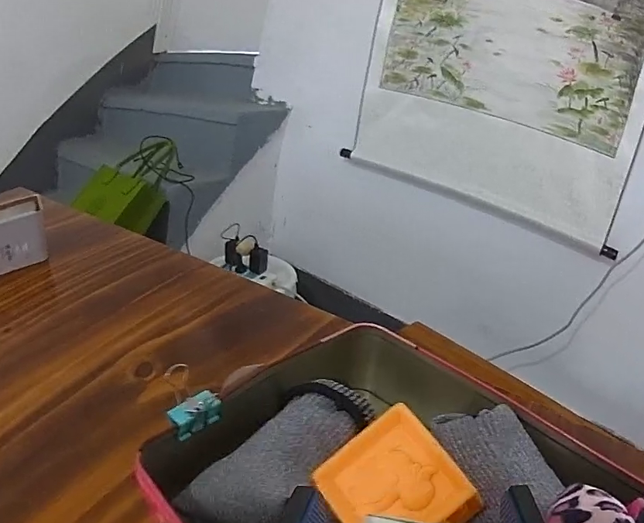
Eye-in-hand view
**Question:** Please tell me the depth of the spot at pixel (484, 214) as seen from the camera.
**Answer:** 115 cm

**Question:** Ranking the spot at pixel (90, 261) and the spot at pixel (460, 386) by distance from the camera, which comes out farther?
**Answer:** the spot at pixel (90, 261)

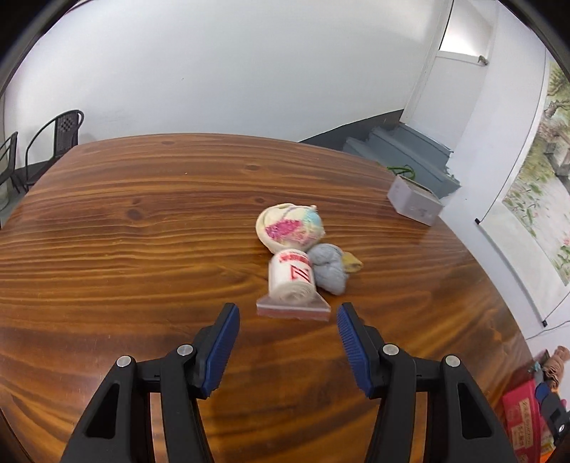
**Question:** Please tell me the depth of the spot at pixel (177, 141) as seen from the camera.
**Answer:** 40 cm

**Question:** Ranking the spot at pixel (127, 337) and the spot at pixel (345, 368) by distance from the camera, which comes out farther?
**Answer:** the spot at pixel (345, 368)

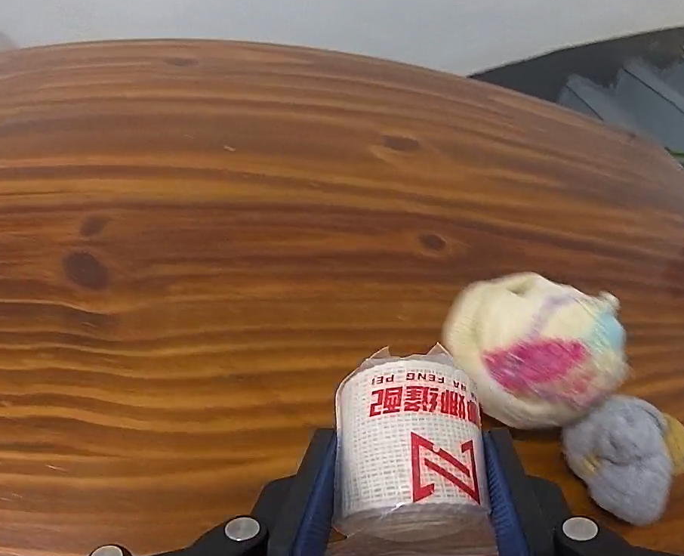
**Question:** Please tell me the depth of the spot at pixel (491, 540) as seen from the camera.
**Answer:** 9 cm

**Question:** Ranking the spot at pixel (344, 532) and the spot at pixel (667, 541) by distance from the camera, which comes out farther?
**Answer:** the spot at pixel (667, 541)

